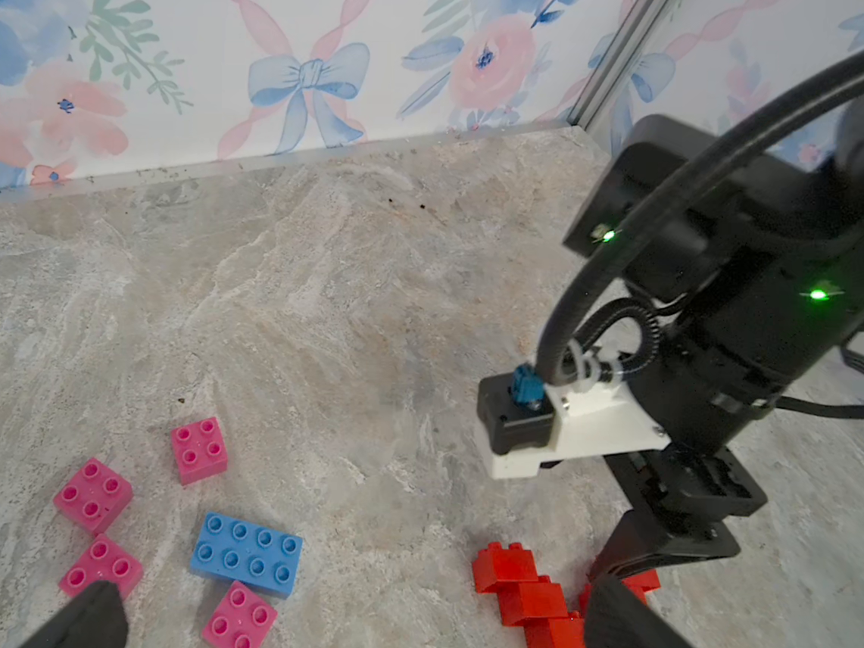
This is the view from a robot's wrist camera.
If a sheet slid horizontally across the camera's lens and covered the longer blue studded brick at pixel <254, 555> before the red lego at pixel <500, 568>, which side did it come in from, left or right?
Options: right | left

left

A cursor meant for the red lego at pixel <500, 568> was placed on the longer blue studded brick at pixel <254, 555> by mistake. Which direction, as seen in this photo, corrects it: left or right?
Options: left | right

right

